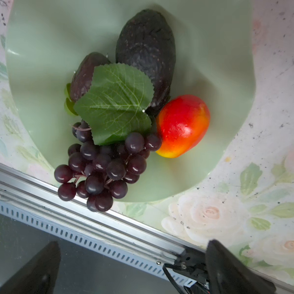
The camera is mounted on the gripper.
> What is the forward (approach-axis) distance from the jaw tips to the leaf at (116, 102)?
10.1 cm
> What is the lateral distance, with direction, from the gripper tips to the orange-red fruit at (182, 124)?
right: 4.5 cm
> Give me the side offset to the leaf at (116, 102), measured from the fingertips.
left: 1.4 cm
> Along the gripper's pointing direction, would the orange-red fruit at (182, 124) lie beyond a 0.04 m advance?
yes
